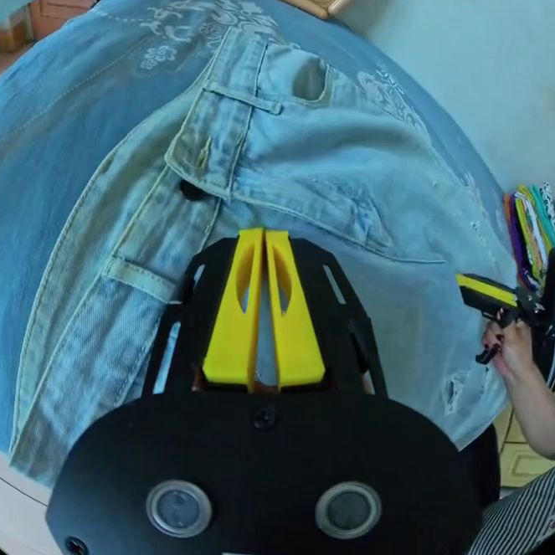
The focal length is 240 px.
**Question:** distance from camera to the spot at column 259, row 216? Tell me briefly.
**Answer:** Approximately 22.1 centimeters.

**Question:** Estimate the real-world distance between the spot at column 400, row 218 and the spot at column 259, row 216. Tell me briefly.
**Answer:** Around 22.3 centimeters.

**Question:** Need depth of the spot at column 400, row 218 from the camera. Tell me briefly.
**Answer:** It's about 31.5 centimeters away.

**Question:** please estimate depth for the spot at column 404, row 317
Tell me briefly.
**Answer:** About 29.2 centimeters.

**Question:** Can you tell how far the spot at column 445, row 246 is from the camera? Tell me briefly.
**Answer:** About 38.8 centimeters from the camera.

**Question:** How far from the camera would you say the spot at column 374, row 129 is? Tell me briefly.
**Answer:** The depth is 29.6 centimeters.

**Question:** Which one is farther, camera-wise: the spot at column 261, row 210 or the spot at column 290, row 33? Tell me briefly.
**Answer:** It would be the spot at column 290, row 33.

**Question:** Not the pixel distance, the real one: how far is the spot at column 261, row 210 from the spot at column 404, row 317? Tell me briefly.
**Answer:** About 23.2 centimeters, straight-line.

